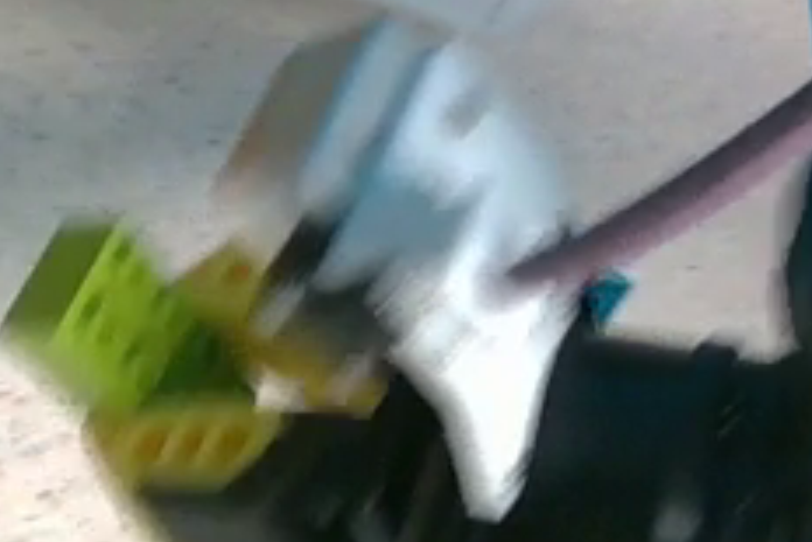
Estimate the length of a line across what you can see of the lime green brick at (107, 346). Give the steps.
True size ≈ 3.3 cm
Edge pixels: (56, 390), (174, 292)
Size in the image = sqrt((174 - 56)^2 + (390 - 292)^2) = 153 px
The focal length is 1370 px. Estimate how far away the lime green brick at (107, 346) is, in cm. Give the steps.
Depth = focal length * true size / size in the image = 1370 * 3.3 / 153 = 29.5 cm
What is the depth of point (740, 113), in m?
0.751
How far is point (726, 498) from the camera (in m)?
0.243
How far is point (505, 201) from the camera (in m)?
0.227
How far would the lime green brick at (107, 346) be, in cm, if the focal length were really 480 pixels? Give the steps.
Depth = focal length * true size / size in the image = 480 * 3.3 / 153 = 10.4 cm
